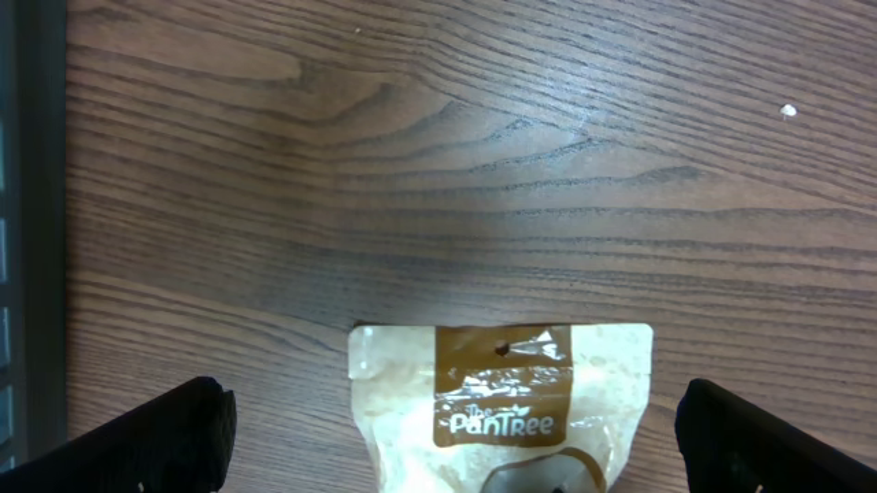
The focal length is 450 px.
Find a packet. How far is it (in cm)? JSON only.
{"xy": [498, 408], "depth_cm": 22.4}
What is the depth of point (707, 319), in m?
0.23
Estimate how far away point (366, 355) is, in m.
0.22
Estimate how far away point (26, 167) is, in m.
0.18
